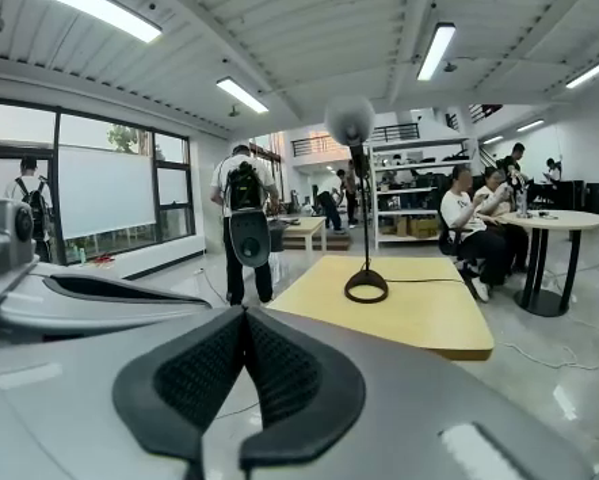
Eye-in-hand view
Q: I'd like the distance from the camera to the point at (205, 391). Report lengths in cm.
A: 8 centimeters.
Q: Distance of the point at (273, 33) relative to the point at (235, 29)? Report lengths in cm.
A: 79 centimeters.
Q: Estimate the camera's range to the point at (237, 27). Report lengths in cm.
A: 252 centimeters.
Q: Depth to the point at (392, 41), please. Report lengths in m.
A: 3.51 meters.
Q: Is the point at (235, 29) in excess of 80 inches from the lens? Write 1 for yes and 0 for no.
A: 1
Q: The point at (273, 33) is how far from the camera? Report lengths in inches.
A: 114 inches.
